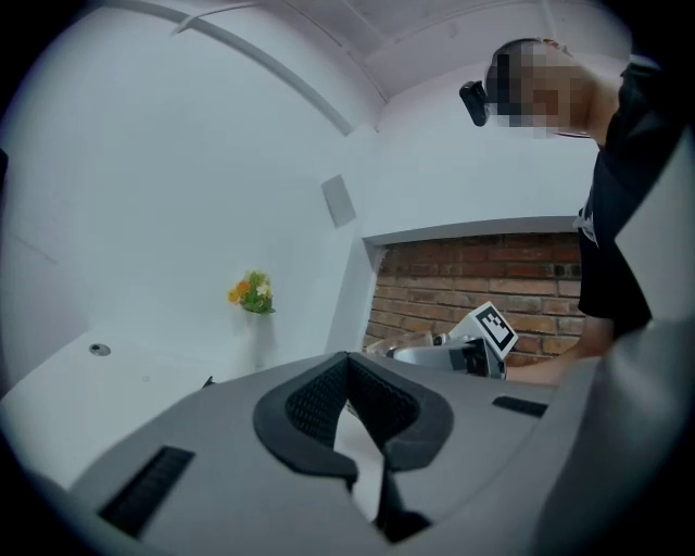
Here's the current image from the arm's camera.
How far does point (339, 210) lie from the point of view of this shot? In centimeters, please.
76.2 cm.

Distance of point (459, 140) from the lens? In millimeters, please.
524 mm.

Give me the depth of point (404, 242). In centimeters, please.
75.7 cm.

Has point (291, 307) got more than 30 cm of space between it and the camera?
Yep.

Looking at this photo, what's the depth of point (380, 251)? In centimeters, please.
82.1 cm.

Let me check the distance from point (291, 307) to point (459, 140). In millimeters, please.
1057 mm.

